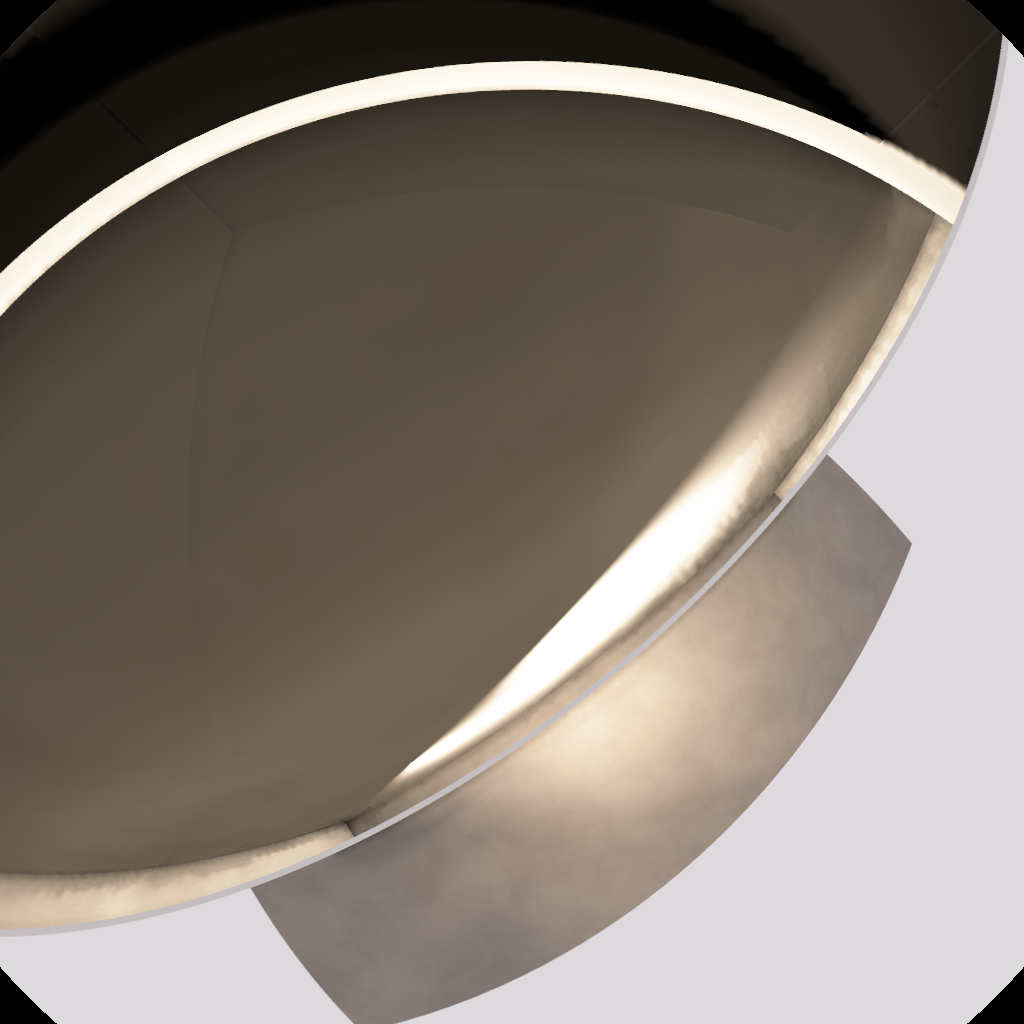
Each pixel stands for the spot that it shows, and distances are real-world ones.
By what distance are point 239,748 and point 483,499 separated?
39.8cm

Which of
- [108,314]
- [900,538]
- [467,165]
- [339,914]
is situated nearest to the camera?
[108,314]

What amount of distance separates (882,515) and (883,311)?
267.2cm

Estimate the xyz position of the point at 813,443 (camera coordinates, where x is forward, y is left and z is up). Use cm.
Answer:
(244.1, -221.1, 50.2)

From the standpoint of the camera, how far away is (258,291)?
0.357 ft

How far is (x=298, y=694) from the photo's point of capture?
335 millimetres

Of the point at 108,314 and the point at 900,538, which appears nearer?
the point at 108,314

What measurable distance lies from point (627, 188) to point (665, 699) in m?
2.623

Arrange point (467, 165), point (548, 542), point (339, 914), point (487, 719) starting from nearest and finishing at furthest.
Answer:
1. point (467, 165)
2. point (548, 542)
3. point (487, 719)
4. point (339, 914)

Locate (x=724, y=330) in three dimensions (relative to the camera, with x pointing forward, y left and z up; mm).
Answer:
(341, -208, 178)

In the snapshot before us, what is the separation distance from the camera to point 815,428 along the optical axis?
194.9cm

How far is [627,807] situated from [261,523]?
255.8cm

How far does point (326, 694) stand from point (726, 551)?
2.976m

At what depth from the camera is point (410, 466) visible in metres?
0.225

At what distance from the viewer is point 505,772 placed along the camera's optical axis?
6.779 feet

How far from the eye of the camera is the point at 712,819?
5.905 feet

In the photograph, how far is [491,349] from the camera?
0.651ft

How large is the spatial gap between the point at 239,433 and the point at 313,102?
6.45 inches

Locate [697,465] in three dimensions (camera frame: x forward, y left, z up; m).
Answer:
(0.618, -0.299, 0.075)

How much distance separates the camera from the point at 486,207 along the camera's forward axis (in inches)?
5.35

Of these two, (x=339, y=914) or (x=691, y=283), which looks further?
(x=339, y=914)

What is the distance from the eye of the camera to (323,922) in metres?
1.457
